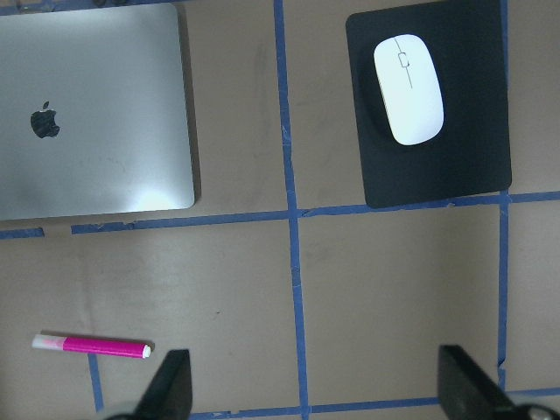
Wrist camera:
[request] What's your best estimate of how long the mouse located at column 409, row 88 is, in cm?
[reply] 11.3 cm.
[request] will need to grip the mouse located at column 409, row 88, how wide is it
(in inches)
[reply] 2.3 in.
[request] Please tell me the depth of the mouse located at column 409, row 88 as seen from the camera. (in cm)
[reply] 41.2 cm.
